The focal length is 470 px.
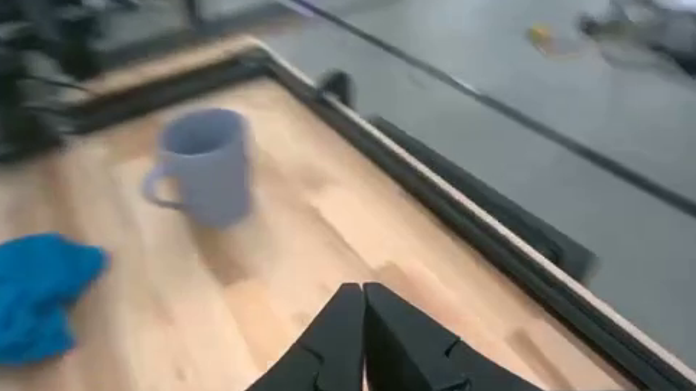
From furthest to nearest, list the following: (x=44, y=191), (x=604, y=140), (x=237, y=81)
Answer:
(x=604, y=140) > (x=237, y=81) > (x=44, y=191)

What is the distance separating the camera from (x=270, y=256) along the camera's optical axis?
454 millimetres

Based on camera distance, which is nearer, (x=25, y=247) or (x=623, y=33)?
(x=25, y=247)

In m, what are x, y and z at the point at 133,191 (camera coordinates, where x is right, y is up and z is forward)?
(-0.256, 0.005, 0.542)

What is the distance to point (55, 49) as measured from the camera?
0.428 meters

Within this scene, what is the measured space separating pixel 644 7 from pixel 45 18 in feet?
11.408

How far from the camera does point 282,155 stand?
0.588m

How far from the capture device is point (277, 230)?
0.483 meters

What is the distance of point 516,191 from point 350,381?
1951mm

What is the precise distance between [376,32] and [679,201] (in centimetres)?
205.1

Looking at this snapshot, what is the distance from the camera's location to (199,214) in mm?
476

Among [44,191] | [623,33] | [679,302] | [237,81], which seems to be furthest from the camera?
[623,33]

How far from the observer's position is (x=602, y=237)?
5.526 feet

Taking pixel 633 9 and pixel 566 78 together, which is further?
pixel 633 9

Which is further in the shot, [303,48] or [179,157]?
[303,48]

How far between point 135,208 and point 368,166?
0.275m

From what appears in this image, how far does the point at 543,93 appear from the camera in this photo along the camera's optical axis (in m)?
2.484

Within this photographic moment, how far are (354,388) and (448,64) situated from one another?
2895 millimetres

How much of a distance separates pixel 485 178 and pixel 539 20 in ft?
5.697

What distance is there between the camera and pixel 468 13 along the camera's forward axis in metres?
3.322

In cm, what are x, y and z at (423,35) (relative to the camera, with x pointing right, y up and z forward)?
(48.1, 102.8, 310.5)

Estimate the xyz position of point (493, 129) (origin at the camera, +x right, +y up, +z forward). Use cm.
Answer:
(66.9, 30.5, 224.5)

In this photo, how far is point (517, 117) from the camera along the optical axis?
2317mm
